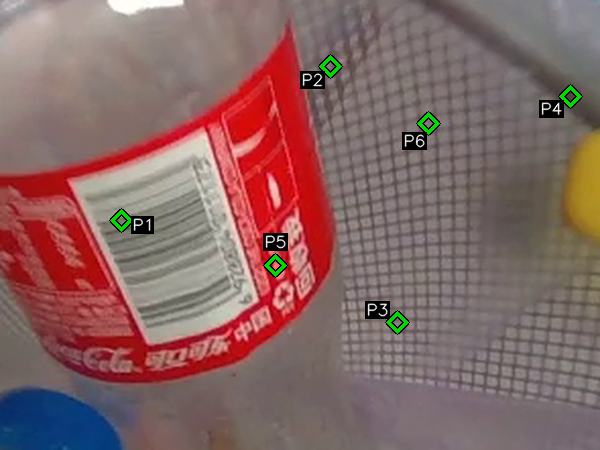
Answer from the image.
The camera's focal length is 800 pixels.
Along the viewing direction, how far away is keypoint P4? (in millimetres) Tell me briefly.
161 mm or so.

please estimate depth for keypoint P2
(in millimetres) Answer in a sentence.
I'd estimate 177 mm.

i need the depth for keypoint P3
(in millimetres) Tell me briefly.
201 mm, roughly.

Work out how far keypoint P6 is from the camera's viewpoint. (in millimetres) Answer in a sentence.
The depth is 177 mm.

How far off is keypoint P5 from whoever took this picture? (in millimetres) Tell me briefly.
About 140 mm from the camera.

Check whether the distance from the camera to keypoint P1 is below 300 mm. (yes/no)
yes

